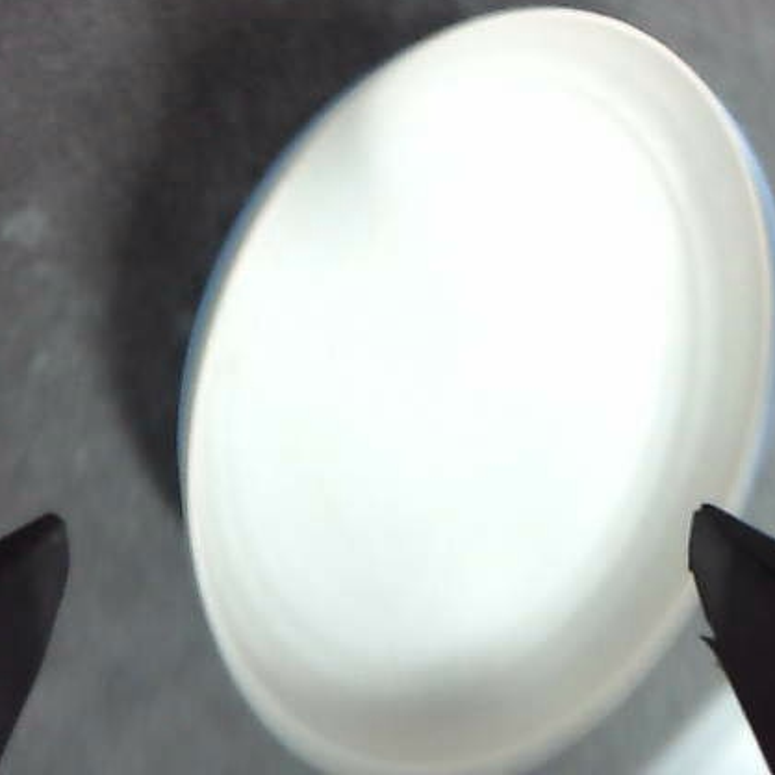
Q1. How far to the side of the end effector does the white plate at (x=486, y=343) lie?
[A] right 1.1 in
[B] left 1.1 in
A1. A

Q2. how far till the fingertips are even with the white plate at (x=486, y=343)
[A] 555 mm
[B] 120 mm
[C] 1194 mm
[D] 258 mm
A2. B

